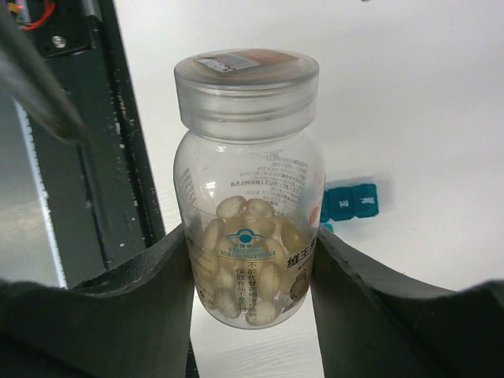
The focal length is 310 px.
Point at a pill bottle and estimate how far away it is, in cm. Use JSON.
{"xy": [249, 169], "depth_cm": 8.5}
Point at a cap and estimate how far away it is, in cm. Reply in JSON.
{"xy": [253, 94], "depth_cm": 7.2}
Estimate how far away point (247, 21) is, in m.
0.389
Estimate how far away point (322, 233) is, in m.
0.120
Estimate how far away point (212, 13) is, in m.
0.391
